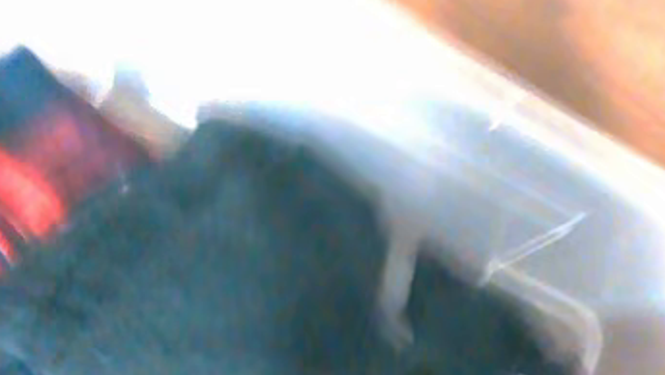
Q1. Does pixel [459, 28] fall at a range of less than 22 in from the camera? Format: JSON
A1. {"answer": true}

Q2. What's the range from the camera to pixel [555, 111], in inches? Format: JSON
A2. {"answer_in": 13.6}

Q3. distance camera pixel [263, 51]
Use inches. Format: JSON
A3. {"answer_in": 12.3}

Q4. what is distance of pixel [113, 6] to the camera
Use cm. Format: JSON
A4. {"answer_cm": 30.4}

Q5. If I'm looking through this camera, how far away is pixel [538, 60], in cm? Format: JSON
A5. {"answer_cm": 35.1}

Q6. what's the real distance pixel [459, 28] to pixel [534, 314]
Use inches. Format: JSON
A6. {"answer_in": 6.3}

